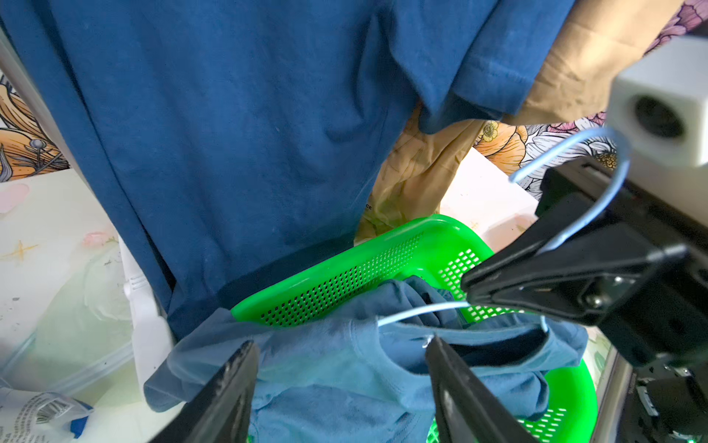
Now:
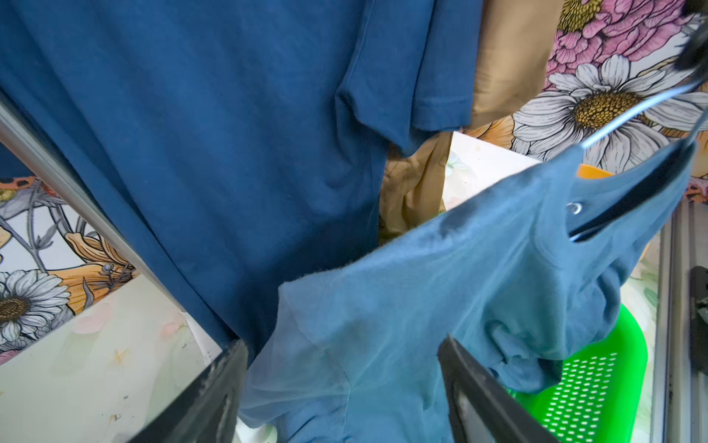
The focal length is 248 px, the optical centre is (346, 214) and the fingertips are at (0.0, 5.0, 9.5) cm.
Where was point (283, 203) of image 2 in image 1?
[268, 135]
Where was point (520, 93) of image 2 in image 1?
[584, 100]
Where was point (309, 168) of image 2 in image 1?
[311, 101]
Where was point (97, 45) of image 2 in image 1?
out of view
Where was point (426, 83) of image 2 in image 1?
[491, 37]
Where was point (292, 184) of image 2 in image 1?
[286, 116]
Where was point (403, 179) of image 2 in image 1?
[411, 161]
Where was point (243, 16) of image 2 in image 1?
out of view
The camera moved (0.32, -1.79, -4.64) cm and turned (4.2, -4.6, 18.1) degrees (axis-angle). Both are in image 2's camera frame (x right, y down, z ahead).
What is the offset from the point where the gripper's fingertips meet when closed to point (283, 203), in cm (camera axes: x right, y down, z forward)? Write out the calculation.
Match in image 1: (268, 135)
Lens distortion: small, but non-square pixels can throw off triangulation
Depth ≈ 30.6 cm
Right of the camera = (x − centre x) × depth ÷ focal length = (283 − 346) × 30.6 ÷ 248 = -7.8 cm
Down from the camera = (y − centre y) × depth ÷ focal length = (203 − 214) × 30.6 ÷ 248 = -1.4 cm
Offset = (right, down, depth) − fingertips = (-7.8, -1.4, 30.6) − (0.0, 5.0, 9.5) = (-7.8, -6.4, 21.1) cm
Between the fingers? no
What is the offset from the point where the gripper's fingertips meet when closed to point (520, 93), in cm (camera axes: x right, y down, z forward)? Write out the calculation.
Match in image 1: (584, 100)
Lens distortion: small
With the camera's turn undone = (584, 100) rotated by (-4.2, 4.6, -18.1) degrees = (566, 41)
Shift in y = 41 − 93 = -52 px
Pixels from centre = 41 − 214 = -173 px
Depth = (focal length × move down − pixels from centre × move ahead) ÷ shift = (248 × (-1.79) − (-173) × (-4.64)) ÷ (-52) = (-443.92 − 802.72) ÷ (-52) = -1246.64 ÷ (-52) = 24.0 cm
Right of the camera ≈ 16.9 cm
Down from the camera ≈ -11.0 cm
Offset = (right, down, depth) − fingertips = (16.9, -11.0, 24.0) − (0.0, 5.0, 9.5) = (16.9, -16.0, 14.5) cm
Between the fingers? no
